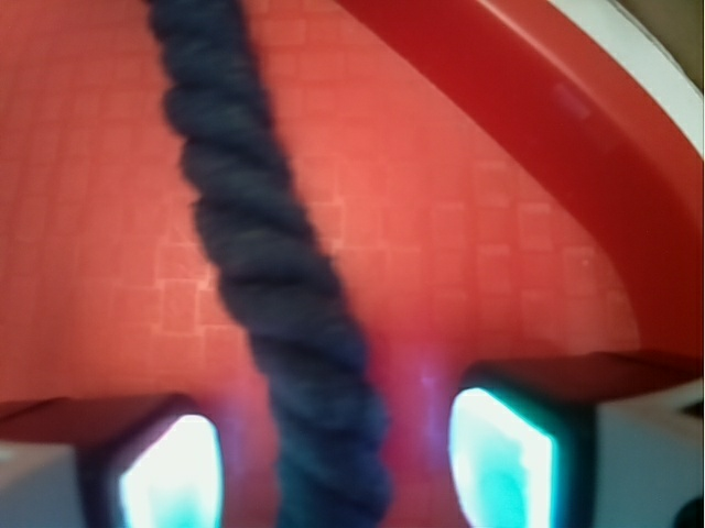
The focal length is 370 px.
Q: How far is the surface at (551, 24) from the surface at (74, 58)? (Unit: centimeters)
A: 10.4 centimetres
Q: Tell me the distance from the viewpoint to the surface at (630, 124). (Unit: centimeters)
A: 6.0 centimetres
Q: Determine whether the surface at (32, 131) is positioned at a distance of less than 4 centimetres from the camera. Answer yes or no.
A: no
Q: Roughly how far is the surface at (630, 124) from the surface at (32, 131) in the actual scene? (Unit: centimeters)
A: 12.5 centimetres
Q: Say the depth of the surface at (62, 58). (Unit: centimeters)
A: 8.0 centimetres
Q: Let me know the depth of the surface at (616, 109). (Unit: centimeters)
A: 6.1 centimetres
